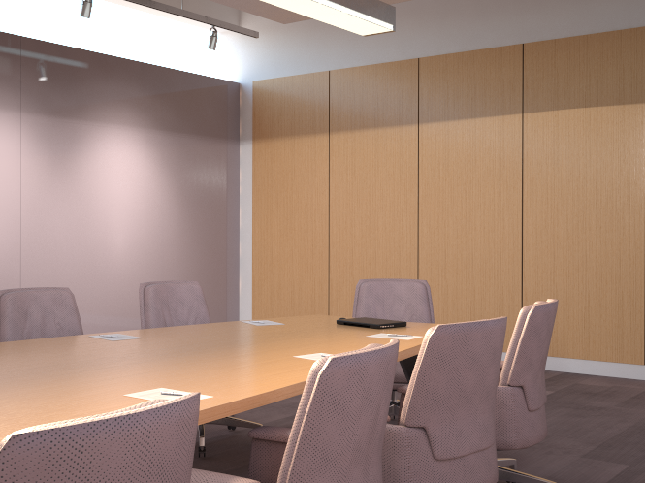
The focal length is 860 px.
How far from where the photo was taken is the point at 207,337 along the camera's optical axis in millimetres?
4148

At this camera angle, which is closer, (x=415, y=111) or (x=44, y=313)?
(x=44, y=313)

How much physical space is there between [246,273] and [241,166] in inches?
50.3

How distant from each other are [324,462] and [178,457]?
68cm

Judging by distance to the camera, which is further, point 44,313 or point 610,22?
point 610,22

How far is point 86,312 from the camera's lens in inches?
325

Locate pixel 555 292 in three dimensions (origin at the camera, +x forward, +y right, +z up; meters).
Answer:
(8.07, 2.12, -0.47)

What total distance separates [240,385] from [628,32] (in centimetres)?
612

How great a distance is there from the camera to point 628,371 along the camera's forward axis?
25.3 feet

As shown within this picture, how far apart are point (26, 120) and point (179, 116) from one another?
2032 mm

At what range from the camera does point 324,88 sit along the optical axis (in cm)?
948

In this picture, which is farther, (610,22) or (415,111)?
(415,111)

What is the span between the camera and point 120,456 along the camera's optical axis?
1411 mm

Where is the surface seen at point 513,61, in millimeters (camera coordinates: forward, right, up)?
(8272, 1793, 1697)

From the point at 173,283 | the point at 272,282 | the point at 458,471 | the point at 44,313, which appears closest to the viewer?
the point at 458,471

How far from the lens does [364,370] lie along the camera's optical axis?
2.22 meters

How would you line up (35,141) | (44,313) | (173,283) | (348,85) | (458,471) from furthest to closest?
(348,85) > (35,141) > (173,283) > (44,313) > (458,471)

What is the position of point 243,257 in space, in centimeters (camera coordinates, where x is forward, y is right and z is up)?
(1014, -93, -19)

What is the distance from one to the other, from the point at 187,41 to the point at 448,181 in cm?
352

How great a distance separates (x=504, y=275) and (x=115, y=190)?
3.91 meters

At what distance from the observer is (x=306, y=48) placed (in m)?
9.62

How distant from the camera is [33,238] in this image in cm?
772

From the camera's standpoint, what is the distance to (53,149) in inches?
311
